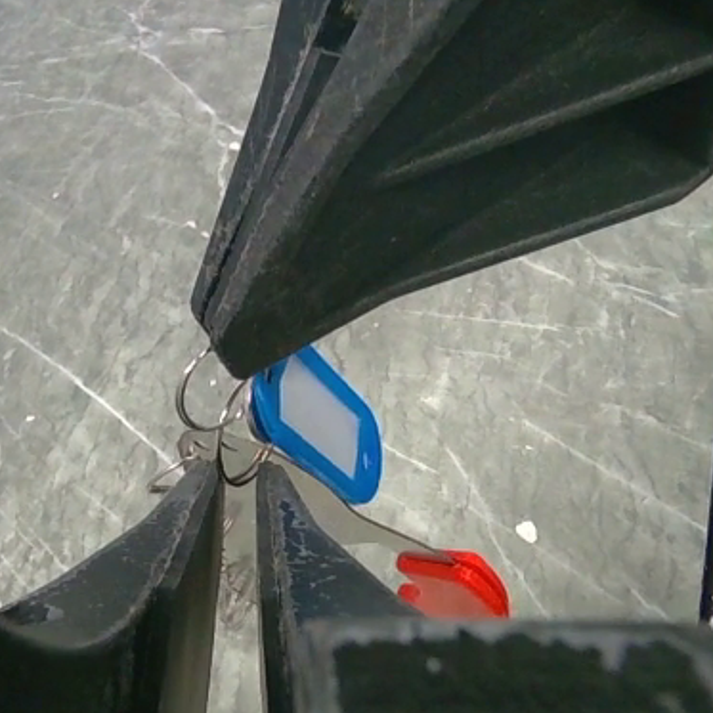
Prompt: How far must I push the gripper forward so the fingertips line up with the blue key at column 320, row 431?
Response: 5 mm

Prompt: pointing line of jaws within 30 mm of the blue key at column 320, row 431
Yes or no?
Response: Yes

